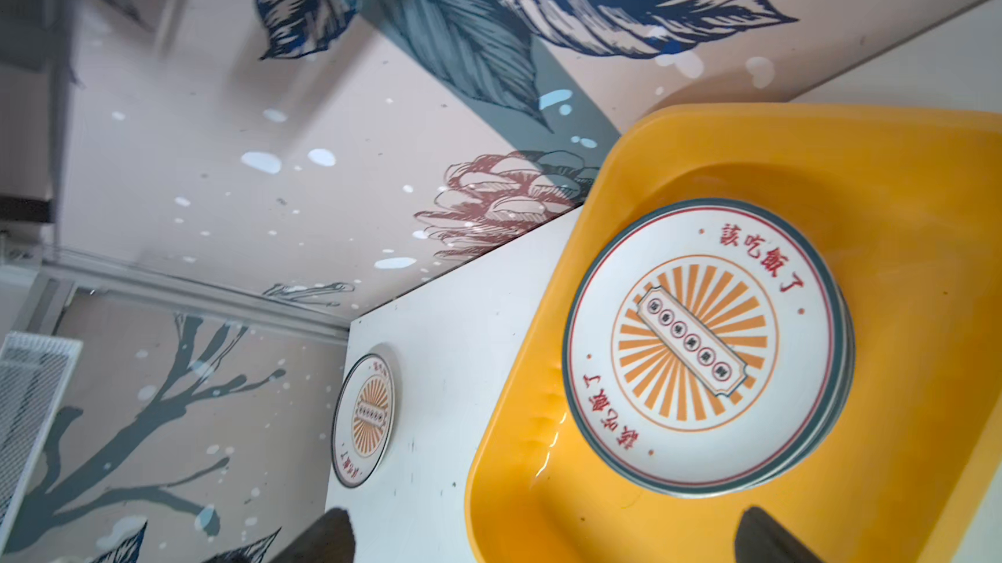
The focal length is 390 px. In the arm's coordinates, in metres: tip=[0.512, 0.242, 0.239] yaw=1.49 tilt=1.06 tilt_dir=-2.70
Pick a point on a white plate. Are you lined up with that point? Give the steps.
White plate: at (707, 361)
Spot straight below the gripper: (773, 494)
Error right in the picture ≈ -0.012 m
Error up in the picture ≈ 0.073 m
Picture right, in the arm's axes = (cos(yaw), sin(yaw)) = (cos(1.49), sin(1.49)) = (0.081, 0.997)
Picture up, in the arm's axes = (-sin(yaw), cos(yaw)) = (-0.997, 0.081)
Move = error right × picture right + error up × picture up = -0.012 × (0.081, 0.997) + 0.073 × (-0.997, 0.081) = (-0.074, -0.006) m
New position = tip + move = (0.512, 0.242) + (-0.074, -0.006) = (0.438, 0.236) m
Distance to move = √((-0.074)² + (-0.006)²) = 0.074 m
Lined up (within 0.02 m)? 0.074 ≥ 0.02, so no
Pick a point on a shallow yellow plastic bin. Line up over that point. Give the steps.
Shallow yellow plastic bin: at (946, 210)
Spot straight below the gripper: (773, 494)
Error right in the picture ≈ 0.120 m
Error up in the picture ≈ 0.138 m
Picture right, in the arm's axes = (cos(yaw), sin(yaw)) = (cos(1.49), sin(1.49)) = (0.081, 0.997)
Picture up, in the arm's axes = (-sin(yaw), cos(yaw)) = (-0.997, 0.081)
Move = error right × picture right + error up × picture up = 0.120 × (0.081, 0.997) + 0.138 × (-0.997, 0.081) = (-0.128, 0.131) m
New position = tip + move = (0.512, 0.242) + (-0.128, 0.131) = (0.384, 0.373) m
Distance to move = √((-0.128)² + 0.131²) = 0.183 m
Already lined up (within 0.02 m)? 0.183 ≥ 0.02, so no
